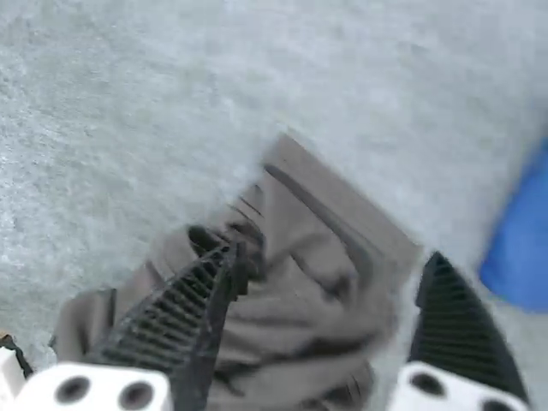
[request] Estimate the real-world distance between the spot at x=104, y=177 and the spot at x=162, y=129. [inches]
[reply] 1.8
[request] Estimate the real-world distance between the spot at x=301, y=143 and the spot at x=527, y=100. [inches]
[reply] 4.6
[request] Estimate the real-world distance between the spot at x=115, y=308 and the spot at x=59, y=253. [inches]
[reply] 2.0
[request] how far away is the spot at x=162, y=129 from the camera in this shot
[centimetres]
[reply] 21.2
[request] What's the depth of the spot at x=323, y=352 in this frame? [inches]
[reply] 9.2
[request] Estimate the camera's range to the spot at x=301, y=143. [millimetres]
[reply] 212
